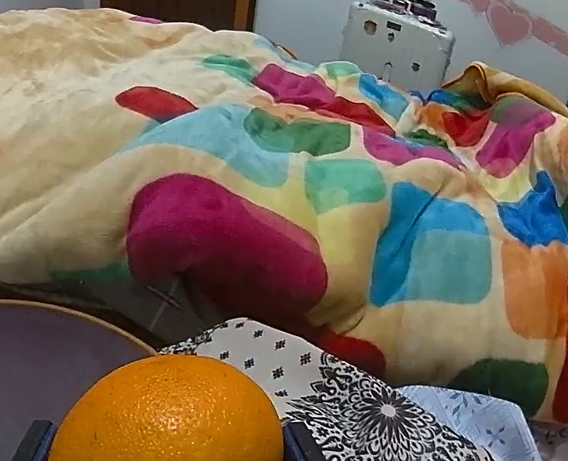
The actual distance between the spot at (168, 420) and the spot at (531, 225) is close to 52.3cm.
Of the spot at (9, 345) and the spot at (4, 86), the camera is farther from the spot at (4, 86).
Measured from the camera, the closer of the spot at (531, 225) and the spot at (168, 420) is the spot at (168, 420).
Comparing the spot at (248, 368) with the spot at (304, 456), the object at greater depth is the spot at (248, 368).
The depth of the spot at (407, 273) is 37.9cm.
